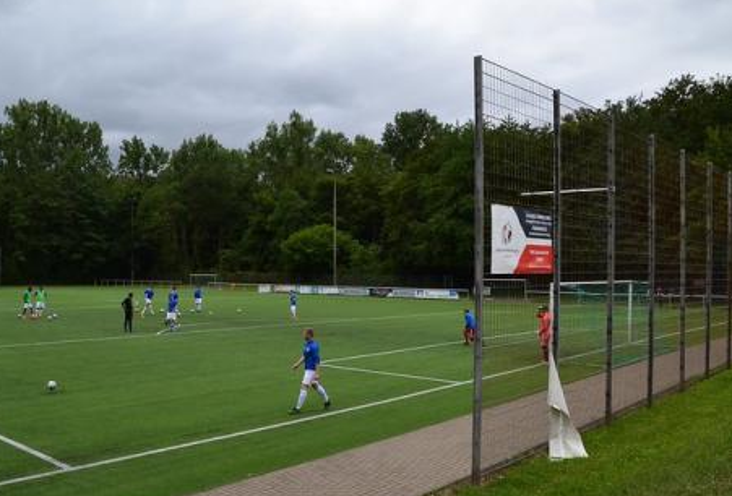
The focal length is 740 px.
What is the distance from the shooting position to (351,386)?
1770 centimetres

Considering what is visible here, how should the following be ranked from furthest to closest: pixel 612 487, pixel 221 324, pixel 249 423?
1. pixel 221 324
2. pixel 249 423
3. pixel 612 487

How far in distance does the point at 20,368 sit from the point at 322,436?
1130cm

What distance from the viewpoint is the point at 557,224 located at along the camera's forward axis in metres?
10.5

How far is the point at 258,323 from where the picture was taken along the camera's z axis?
35.4 m

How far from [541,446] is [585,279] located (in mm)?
3015

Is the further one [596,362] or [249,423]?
[596,362]

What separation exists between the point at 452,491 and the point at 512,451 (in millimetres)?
1925

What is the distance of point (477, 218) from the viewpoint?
8549 millimetres

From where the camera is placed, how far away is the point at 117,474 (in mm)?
9967

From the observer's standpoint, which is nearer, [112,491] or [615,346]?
[112,491]

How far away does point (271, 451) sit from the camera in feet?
37.0

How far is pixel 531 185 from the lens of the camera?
10.5 m

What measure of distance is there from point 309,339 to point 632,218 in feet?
21.5

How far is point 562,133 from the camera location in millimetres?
11365

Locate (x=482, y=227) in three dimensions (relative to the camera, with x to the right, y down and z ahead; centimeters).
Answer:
(136, -24, 873)

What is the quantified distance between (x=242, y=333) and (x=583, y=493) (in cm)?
2326

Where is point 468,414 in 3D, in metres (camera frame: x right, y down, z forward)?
(1.94, 3.18, 14.29)

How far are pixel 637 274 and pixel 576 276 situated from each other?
3.13 m

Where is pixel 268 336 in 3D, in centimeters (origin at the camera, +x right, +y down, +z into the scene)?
(-387, 351, 2914)

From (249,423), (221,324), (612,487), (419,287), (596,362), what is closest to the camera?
(612,487)

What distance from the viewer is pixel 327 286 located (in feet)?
253

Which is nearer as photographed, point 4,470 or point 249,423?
point 4,470
